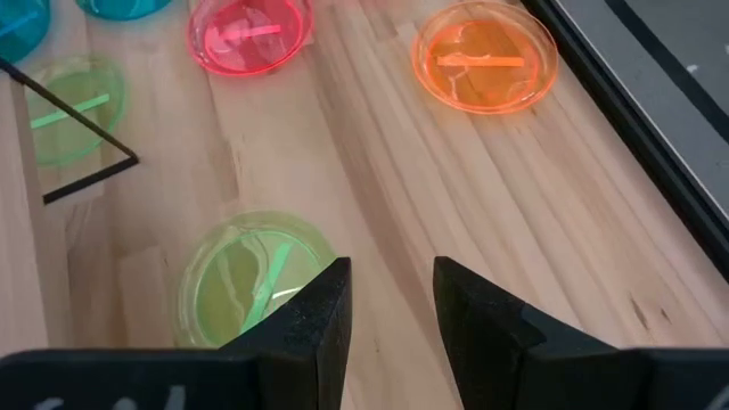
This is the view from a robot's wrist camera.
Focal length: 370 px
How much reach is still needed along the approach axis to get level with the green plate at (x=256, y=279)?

21.0 cm

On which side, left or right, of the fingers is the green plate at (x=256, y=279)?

left

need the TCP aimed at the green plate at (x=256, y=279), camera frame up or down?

down

